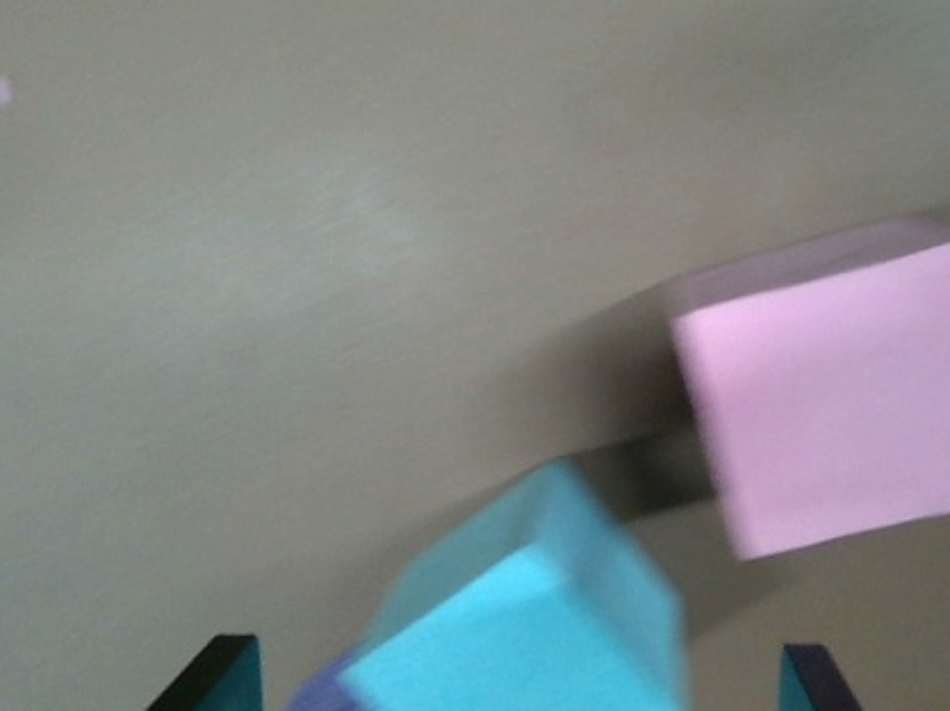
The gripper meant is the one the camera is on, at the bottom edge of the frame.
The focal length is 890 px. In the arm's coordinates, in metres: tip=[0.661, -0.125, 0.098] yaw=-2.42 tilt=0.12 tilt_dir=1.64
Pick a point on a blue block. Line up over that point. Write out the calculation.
Blue block: pixel (520, 659)
Spot straight below the gripper: (546, 588)
Error right in the picture ≈ -0.007 m
Error up in the picture ≈ -0.018 m
Picture right, in the arm's axes = (cos(yaw), sin(yaw)) = (cos(-2.42), sin(-2.42)) = (-0.751, -0.661)
Picture up, in the arm's axes = (-sin(yaw), cos(yaw)) = (0.661, -0.751)
Move = error right × picture right + error up × picture up = -0.007 × (-0.751, -0.661) + (-0.018) × (0.661, -0.751) = (-0.007, 0.018) m
Target = tip + move = (0.661, -0.125) + (-0.007, 0.018) = (0.654, -0.107) m
Distance to move = √((-0.007)² + 0.018²) = 0.019 m
Lined up before moving (within 0.02 m)? 0.019 < 0.02, so yes
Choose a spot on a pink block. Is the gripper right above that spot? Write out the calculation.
Pink block: pixel (846, 358)
Spot straight below the gripper: (546, 588)
Error right in the picture ≈ 0.067 m
Error up in the picture ≈ 0.055 m
Picture right, in the arm's axes = (cos(yaw), sin(yaw)) = (cos(-2.42), sin(-2.42)) = (-0.751, -0.661)
Picture up, in the arm's axes = (-sin(yaw), cos(yaw)) = (0.661, -0.751)
Move = error right × picture right + error up × picture up = 0.067 × (-0.751, -0.661) + 0.055 × (0.661, -0.751) = (-0.014, -0.086) m
Target = tip + move = (0.661, -0.125) + (-0.014, -0.086) = (0.647, -0.211) m
Distance to move = √((-0.014)² + (-0.086)²) = 0.087 m
Lined up (within 0.02 m)? 0.087 ≥ 0.02, so no
